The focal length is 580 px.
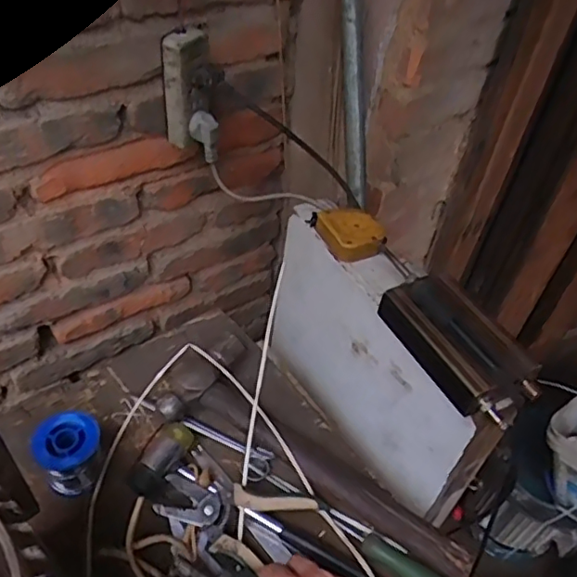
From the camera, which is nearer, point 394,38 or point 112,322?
point 394,38

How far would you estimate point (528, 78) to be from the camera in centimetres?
82.1

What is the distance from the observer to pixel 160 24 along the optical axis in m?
0.657

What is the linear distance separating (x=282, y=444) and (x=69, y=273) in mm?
420

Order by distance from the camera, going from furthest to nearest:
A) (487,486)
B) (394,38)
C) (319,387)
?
(487,486), (319,387), (394,38)

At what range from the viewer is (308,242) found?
0.731 metres

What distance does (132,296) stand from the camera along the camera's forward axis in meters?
0.922

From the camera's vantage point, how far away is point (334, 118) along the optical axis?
80.9 cm

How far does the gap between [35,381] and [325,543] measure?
56.3 cm

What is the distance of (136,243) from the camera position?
2.792ft

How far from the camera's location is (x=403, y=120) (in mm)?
749

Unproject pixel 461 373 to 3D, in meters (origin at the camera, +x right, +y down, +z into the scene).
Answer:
(0.158, 0.078, 0.531)

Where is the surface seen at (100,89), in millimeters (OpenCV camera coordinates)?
(-216, -229, 669)

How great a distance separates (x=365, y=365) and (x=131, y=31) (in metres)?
0.468

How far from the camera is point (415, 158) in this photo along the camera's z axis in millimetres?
830

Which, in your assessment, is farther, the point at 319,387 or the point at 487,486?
the point at 487,486

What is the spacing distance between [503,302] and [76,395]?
2.374ft

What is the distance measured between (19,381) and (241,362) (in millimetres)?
412

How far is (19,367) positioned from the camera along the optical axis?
877mm

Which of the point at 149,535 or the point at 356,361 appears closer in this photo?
the point at 149,535

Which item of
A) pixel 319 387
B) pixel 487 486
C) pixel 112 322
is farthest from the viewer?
pixel 487 486

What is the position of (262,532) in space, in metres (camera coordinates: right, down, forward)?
(-0.025, 0.239, 0.568)

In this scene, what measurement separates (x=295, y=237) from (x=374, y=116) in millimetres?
186
